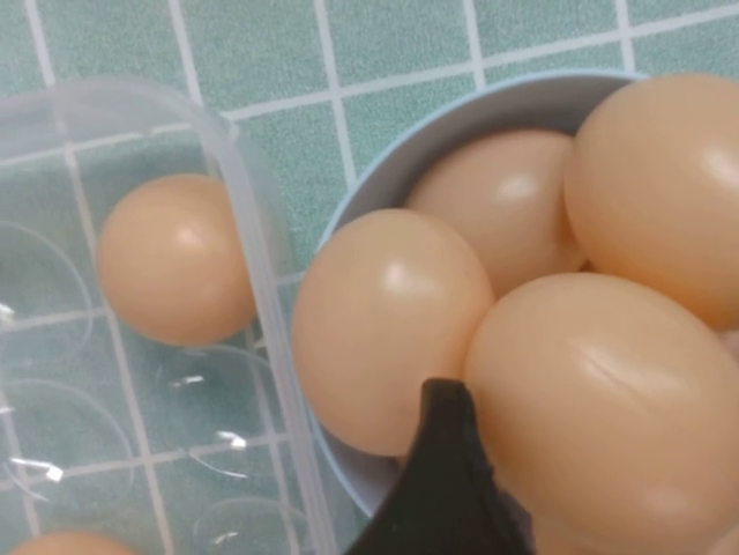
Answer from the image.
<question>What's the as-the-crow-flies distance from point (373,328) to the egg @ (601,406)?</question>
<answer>4.6 cm</answer>
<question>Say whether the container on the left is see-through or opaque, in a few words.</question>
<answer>It is see-through.</answer>
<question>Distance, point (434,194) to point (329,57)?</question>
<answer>6.7 cm</answer>
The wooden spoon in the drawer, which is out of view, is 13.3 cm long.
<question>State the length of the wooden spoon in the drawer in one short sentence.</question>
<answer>The wooden spoon is 13.3 cm long.</answer>
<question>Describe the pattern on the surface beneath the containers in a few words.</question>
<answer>A grid of white lines</answer>
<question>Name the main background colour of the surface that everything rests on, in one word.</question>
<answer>Green</answer>
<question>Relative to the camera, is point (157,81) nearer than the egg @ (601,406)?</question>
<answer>nope</answer>
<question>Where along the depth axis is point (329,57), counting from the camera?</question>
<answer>21.0 cm</answer>
